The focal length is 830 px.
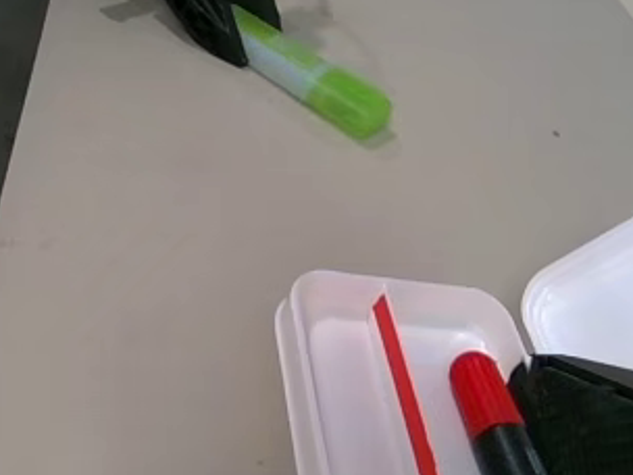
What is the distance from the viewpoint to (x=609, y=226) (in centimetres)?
43.9

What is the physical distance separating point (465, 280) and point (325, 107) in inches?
4.63

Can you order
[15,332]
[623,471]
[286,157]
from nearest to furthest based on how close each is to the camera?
[623,471] → [15,332] → [286,157]

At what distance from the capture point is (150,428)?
0.261m

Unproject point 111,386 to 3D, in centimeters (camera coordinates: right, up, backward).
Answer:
(-6.9, -5.0, -26.8)

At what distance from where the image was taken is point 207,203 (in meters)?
0.354

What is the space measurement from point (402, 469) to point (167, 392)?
8.3 cm

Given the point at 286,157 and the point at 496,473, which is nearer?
the point at 496,473

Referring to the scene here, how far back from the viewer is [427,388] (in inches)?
12.15

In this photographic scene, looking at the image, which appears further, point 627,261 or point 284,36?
point 284,36

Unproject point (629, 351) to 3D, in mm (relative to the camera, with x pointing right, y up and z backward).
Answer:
(113, -42, -316)

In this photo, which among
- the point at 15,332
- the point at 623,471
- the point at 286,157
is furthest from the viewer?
the point at 286,157

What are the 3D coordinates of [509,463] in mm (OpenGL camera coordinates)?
(62, -74, -274)

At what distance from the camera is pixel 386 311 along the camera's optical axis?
32.1cm

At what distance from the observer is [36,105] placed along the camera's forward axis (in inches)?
14.54

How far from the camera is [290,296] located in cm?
30.1

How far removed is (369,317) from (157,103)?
6.10 inches

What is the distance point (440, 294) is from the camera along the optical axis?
33.1 centimetres

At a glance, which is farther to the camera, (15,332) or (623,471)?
(15,332)

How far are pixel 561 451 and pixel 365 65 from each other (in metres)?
0.408

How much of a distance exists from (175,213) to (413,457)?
139 millimetres

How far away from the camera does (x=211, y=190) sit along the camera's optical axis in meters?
0.361

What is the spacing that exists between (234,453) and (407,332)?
9.4 centimetres
